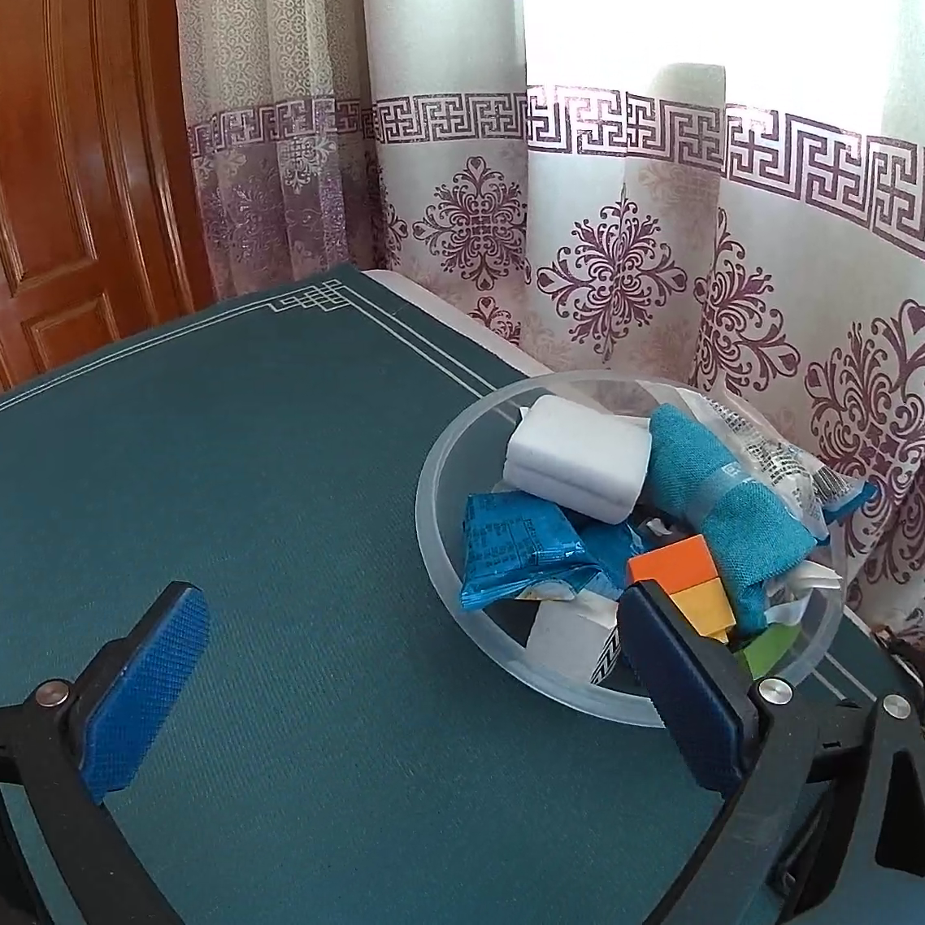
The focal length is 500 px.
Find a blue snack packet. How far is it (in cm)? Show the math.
Position in the image: (523, 549)
Edge pixels: (465, 553), (580, 539)
Size in the image = √((580 - 465)² + (553 - 539)²) = 116 px
Real size ≈ 4.3 cm
Depth = focal length · real size / size in the image = 500 · 4.3 / 116 = 18.5 cm
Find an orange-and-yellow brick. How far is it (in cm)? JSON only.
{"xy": [681, 566], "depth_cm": 16.0}
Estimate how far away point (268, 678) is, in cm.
19.3
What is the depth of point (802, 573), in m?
0.14
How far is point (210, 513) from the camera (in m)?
0.27
